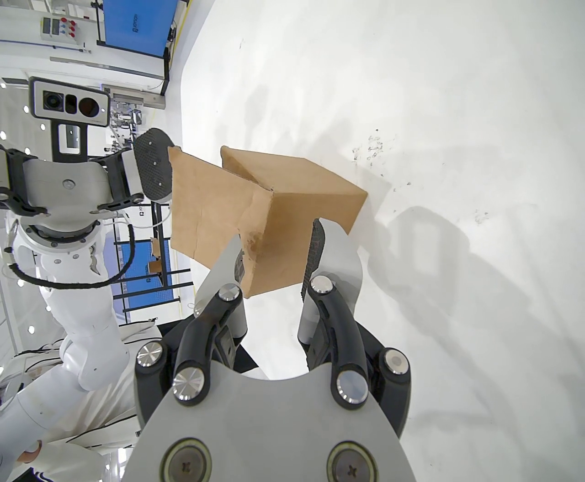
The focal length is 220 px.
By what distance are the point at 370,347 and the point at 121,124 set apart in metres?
5.360

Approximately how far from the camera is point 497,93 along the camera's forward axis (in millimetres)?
88

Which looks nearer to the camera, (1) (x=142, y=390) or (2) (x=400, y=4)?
(1) (x=142, y=390)

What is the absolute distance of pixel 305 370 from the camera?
0.755 ft

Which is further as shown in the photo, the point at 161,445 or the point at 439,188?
the point at 439,188

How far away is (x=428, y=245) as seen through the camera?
0.121 meters

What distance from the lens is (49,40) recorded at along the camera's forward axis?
8.376ft

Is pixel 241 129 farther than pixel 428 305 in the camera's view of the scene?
Yes

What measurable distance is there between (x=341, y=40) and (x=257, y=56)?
13.7 cm

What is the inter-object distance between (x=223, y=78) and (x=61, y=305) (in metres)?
0.413

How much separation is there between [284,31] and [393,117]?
0.164 m

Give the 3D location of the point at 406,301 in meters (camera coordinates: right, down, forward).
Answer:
(0.080, 0.043, 0.134)

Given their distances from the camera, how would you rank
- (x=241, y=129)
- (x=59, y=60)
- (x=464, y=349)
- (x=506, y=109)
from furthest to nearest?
(x=59, y=60), (x=241, y=129), (x=464, y=349), (x=506, y=109)

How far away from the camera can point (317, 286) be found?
86 mm

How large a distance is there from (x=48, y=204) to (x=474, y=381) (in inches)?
11.67

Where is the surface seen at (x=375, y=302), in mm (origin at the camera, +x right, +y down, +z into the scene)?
(68, 49, 153)

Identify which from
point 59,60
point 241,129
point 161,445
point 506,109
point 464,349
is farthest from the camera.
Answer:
point 59,60

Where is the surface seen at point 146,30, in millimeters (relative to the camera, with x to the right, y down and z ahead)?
(-1697, -2624, 2645)

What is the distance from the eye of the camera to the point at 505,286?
9.3 centimetres

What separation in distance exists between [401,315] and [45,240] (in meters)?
0.314

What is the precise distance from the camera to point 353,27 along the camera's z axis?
145 millimetres

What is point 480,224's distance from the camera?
0.327ft

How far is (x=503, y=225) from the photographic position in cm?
9.2
